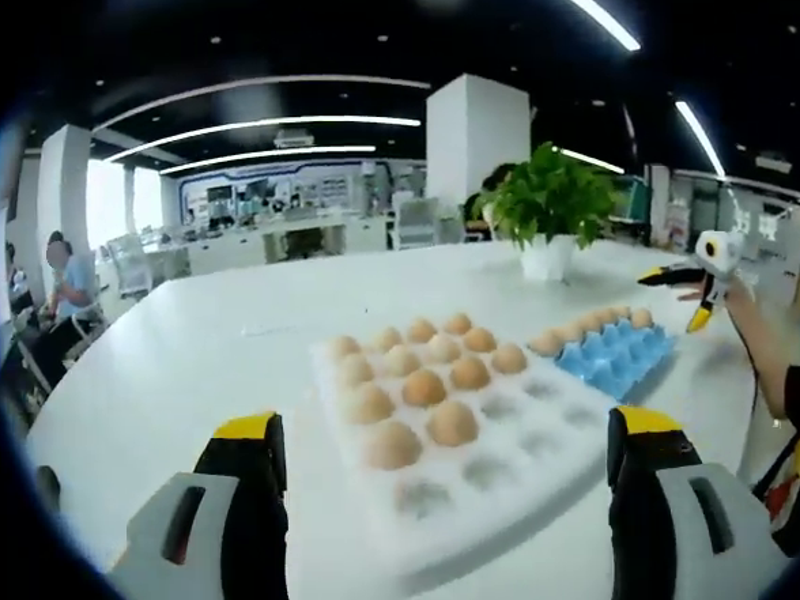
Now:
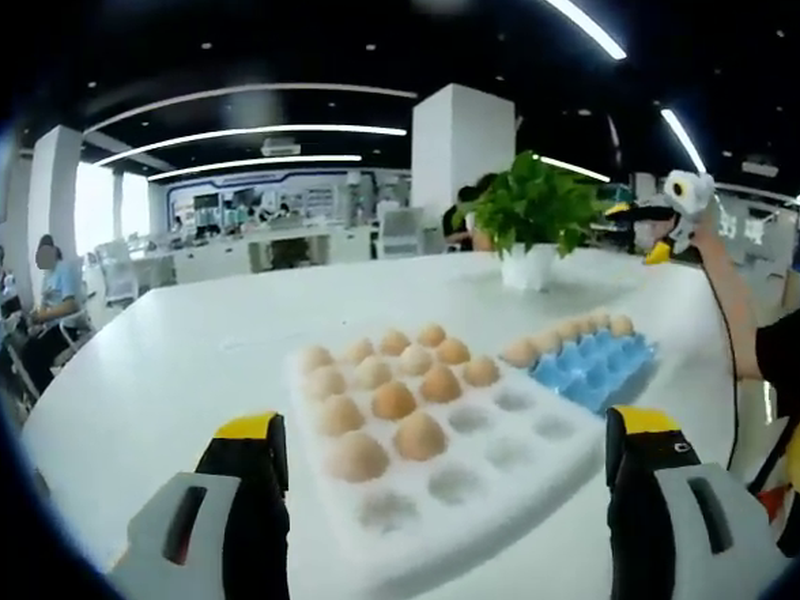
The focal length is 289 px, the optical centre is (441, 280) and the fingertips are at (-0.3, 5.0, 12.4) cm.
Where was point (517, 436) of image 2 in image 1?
[546, 423]
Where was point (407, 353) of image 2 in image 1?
[434, 341]
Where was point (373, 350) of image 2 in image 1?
[400, 338]
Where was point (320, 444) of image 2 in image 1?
[351, 432]
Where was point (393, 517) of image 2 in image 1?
[427, 504]
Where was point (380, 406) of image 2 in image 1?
[411, 393]
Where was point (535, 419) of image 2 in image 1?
[563, 407]
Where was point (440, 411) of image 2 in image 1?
[471, 398]
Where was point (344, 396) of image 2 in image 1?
[374, 384]
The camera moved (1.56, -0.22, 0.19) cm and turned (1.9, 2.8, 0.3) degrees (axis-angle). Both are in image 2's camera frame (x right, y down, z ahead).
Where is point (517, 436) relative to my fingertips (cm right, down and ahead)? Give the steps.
Match in image 1: (546, 423)
Lens distortion: too large to triangulate
Depth ≈ 20.8 cm
Right of the camera ≈ 6.3 cm
Down from the camera ≈ 12.8 cm
From the fingertips = (right, down, depth) - fingertips = (6.3, 12.8, 20.8) - (-0.3, 5.0, 12.4) = (6.6, 7.8, 8.4) cm
Is that point where the fingertips would close? no
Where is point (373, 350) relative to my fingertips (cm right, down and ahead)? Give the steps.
Match in image 1: (400, 338)
Lens distortion: too large to triangulate
Depth ≈ 32.7 cm
Right of the camera ≈ -8.0 cm
Down from the camera ≈ 8.2 cm
From the fingertips = (right, down, depth) - fingertips = (-8.0, 8.2, 32.7) - (-0.3, 5.0, 12.4) = (-7.7, 3.2, 20.3) cm
Is that point where the fingertips would close? no
